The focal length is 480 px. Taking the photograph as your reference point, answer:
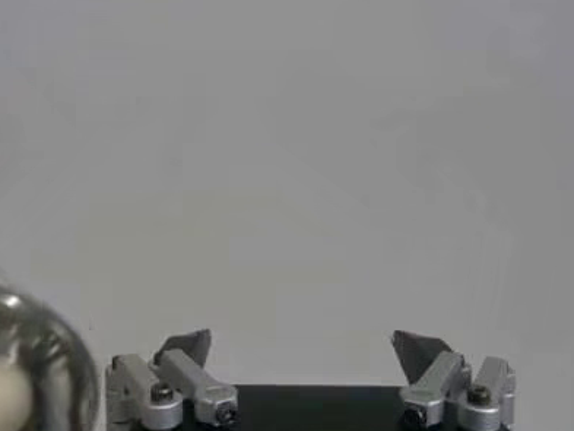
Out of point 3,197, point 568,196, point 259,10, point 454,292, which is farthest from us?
point 3,197

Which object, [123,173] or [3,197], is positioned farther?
[3,197]

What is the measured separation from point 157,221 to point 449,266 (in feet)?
1.149

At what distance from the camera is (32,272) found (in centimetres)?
75.6

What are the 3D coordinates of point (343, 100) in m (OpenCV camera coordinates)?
(0.051, -0.103, 0.432)

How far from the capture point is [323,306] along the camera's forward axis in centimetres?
47.1

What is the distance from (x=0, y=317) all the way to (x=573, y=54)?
51.1 centimetres

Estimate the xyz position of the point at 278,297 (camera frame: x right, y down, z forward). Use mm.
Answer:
(-9, 85, 498)

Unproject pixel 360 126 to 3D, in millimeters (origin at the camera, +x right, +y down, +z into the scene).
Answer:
(65, -79, 426)

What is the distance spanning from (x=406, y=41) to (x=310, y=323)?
0.276m

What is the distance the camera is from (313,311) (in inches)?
18.82

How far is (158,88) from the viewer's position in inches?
21.61

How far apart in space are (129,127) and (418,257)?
0.381 meters

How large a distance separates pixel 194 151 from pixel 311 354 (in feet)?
0.828

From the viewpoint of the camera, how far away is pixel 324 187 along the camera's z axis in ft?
1.484

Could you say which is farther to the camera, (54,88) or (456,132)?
(54,88)

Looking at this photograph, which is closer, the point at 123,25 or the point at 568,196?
the point at 568,196

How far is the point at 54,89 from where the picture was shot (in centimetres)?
66.8

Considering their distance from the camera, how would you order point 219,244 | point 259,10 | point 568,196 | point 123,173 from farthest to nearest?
point 123,173 > point 219,244 > point 259,10 > point 568,196

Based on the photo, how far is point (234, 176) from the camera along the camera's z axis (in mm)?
507

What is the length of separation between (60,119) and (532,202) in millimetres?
604

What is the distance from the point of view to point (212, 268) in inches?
21.41

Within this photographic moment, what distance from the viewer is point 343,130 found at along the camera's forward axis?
1.428ft
